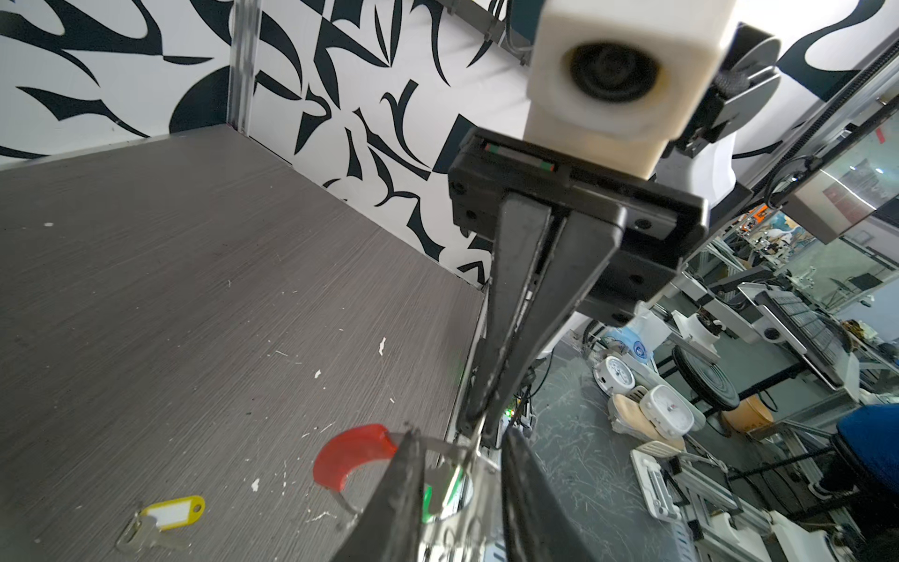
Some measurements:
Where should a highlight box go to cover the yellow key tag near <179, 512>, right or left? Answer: left
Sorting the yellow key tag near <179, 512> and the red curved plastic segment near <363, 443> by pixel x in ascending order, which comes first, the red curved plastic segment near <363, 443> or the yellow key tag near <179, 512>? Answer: the yellow key tag
